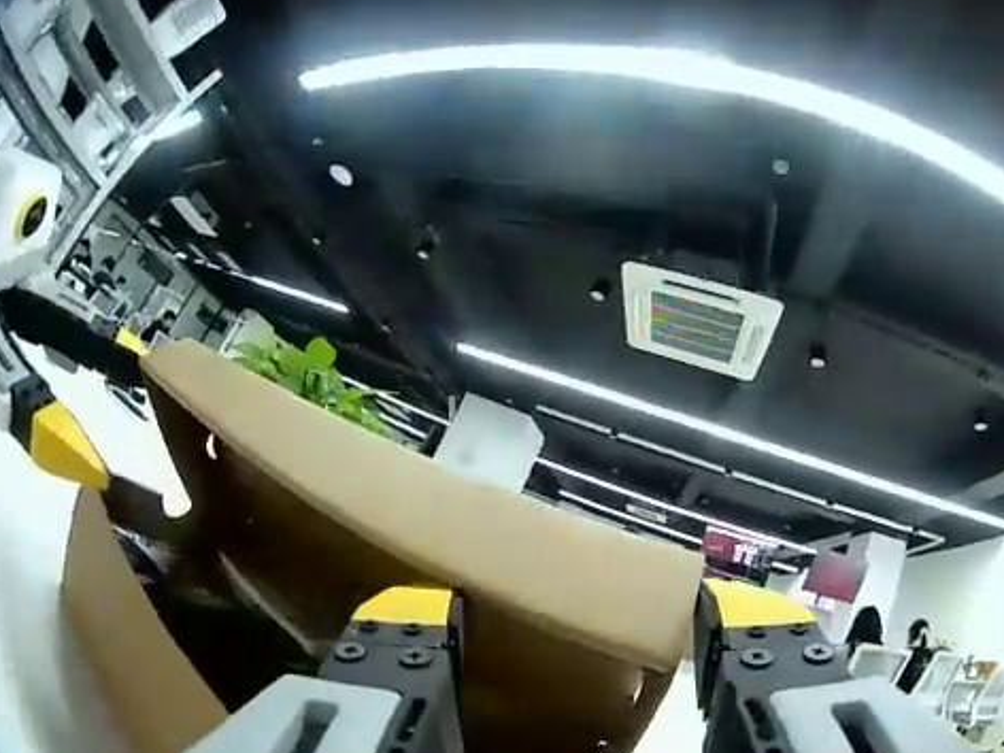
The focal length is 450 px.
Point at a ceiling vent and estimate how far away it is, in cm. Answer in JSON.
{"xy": [698, 322], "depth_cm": 264.9}
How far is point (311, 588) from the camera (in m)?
0.224
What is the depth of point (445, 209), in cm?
292.5
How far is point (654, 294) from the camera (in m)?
2.592
